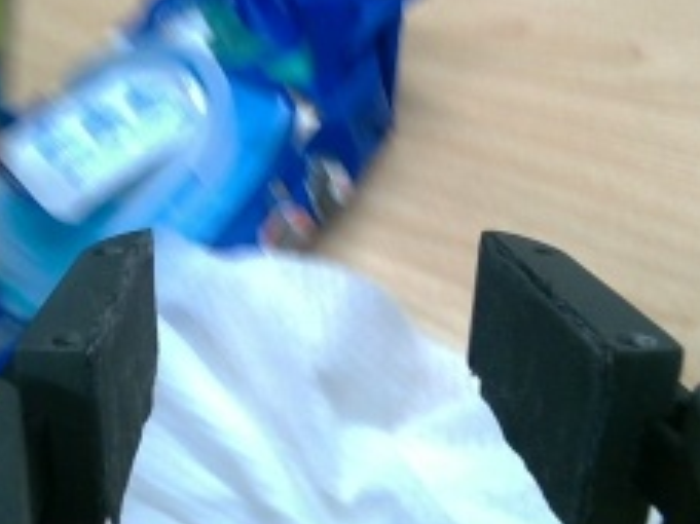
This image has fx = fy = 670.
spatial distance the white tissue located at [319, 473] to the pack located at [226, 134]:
109 millimetres.
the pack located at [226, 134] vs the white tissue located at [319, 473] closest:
The white tissue.
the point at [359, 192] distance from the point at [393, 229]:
20 millimetres.
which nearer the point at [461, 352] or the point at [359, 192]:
The point at [461, 352].
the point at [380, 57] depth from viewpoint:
218 millimetres.
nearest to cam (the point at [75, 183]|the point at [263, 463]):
The point at [263, 463].
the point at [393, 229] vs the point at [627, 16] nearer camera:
The point at [393, 229].
